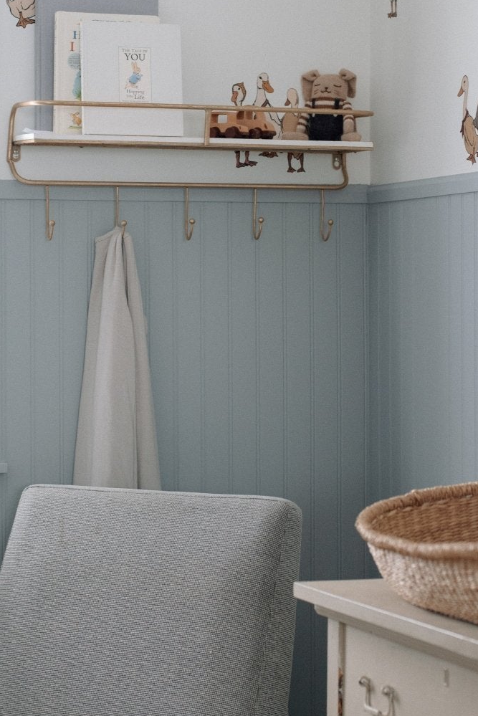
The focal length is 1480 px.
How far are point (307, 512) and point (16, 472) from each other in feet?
1.91

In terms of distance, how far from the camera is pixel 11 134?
2751 millimetres

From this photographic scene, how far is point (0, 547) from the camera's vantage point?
2790 millimetres

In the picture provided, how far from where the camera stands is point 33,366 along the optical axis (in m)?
2.80

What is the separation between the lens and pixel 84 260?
2824mm

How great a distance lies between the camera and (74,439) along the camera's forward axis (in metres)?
2.83

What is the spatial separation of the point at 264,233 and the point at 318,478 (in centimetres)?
50

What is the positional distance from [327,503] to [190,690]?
26.4 inches

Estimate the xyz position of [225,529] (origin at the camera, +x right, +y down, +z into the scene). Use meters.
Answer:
(-0.02, 0.28, 2.46)

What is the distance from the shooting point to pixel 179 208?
2.87m

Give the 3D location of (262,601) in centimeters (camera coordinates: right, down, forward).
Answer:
(4, 39, 241)

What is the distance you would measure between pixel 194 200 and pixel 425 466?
26.7 inches

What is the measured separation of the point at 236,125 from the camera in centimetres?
279

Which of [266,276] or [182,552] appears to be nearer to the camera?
[182,552]

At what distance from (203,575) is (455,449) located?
51 centimetres

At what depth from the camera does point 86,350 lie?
2812mm

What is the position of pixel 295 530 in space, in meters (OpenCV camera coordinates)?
(0.09, 0.28, 2.44)

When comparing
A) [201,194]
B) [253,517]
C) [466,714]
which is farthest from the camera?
[201,194]

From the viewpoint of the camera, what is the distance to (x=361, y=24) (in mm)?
2954

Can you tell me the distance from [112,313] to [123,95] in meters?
0.41

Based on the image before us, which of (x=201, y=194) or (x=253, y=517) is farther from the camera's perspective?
(x=201, y=194)

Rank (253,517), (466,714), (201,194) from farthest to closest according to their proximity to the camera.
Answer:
(201,194), (253,517), (466,714)

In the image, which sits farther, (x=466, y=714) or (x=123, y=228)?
(x=123, y=228)
